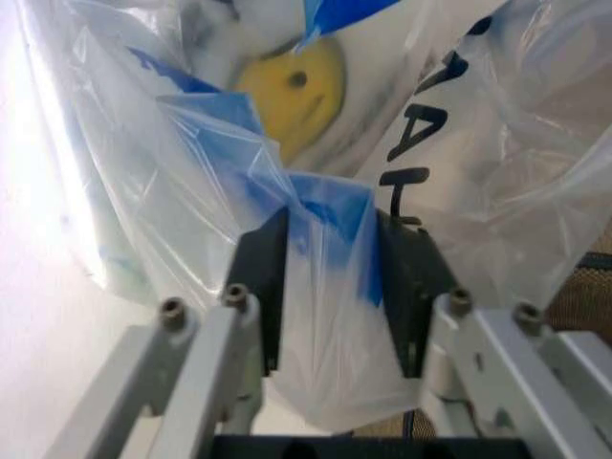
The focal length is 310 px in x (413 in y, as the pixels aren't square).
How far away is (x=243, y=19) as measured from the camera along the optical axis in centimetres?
19.0

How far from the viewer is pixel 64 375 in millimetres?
238

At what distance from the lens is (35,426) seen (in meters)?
0.238

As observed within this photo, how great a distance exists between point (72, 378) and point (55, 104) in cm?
15.9

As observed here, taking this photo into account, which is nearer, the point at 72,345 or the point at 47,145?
the point at 47,145

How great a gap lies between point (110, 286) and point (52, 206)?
5.2 centimetres

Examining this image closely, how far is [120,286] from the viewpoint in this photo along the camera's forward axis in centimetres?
21.9

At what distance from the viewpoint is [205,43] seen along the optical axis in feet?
0.661

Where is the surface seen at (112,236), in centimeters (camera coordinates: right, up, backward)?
(-12.7, -0.2, -20.7)

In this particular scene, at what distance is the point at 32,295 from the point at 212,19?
184 mm

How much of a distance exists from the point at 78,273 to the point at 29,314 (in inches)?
1.35

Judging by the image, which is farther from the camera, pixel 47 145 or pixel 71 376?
pixel 71 376

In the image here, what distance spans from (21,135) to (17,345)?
11.1 cm

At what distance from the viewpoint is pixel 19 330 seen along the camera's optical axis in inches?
8.35

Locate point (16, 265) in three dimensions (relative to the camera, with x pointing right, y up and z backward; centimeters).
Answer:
(-18.5, -1.6, -20.0)

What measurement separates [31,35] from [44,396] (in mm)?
192

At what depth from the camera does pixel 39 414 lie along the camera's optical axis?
23.7 centimetres

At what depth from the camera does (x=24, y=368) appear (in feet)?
0.725

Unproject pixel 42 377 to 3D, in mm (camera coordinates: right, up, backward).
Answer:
(-193, -81, -230)

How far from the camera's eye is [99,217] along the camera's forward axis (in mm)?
201
